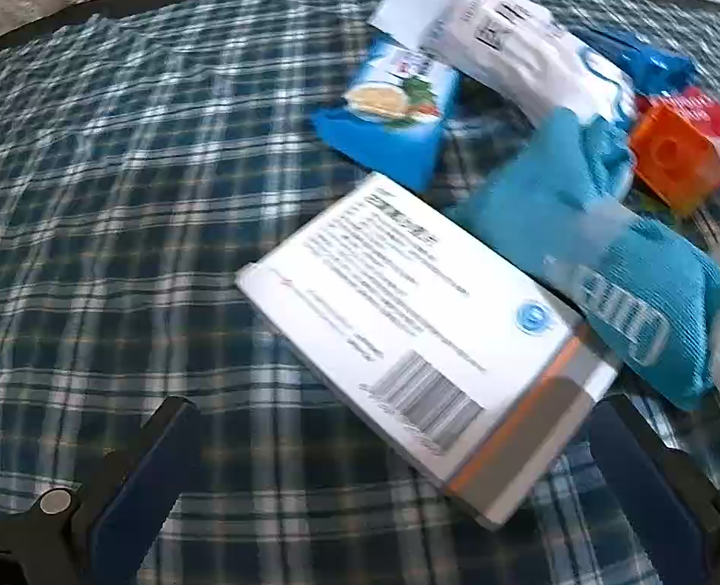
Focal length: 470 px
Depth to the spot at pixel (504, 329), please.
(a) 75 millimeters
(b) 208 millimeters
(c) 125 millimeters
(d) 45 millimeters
c
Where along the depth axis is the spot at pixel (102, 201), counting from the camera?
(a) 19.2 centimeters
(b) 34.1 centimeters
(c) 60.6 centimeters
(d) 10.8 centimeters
a
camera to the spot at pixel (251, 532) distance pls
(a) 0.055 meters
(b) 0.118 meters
b
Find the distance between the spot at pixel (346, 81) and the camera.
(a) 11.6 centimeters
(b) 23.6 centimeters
b
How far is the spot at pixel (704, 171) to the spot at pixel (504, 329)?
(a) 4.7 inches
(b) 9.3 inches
a
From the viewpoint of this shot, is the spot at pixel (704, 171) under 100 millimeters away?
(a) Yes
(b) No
b
